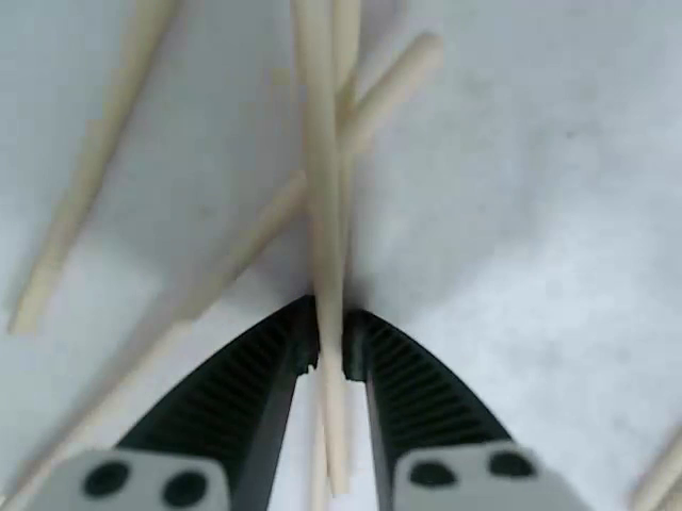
Let me know the depth of point [421, 417]. Tell me briefly. -> Approximately 9.3 centimeters.
Need the farther of the single chopstick near [322, 193] and point [399, 298] from the camera. Answer in a sentence. -> I'd go with point [399, 298].
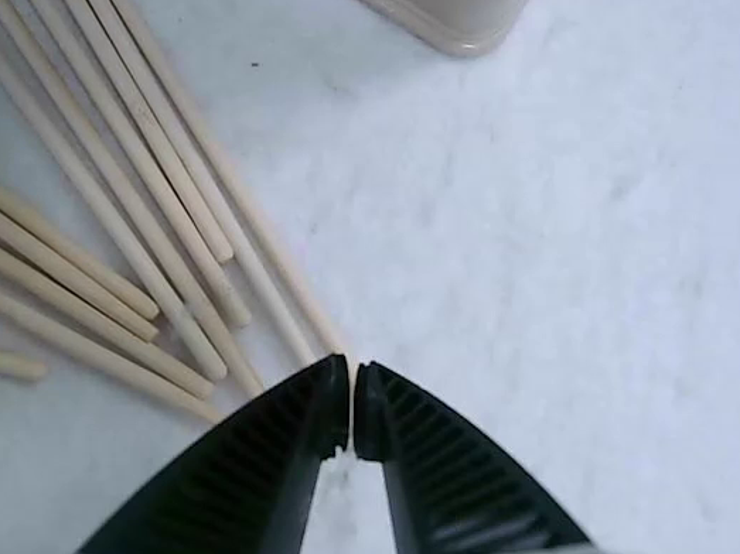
Let me know the depth of point [340, 270]. Tell me briefly. -> Approximately 19.0 centimeters.
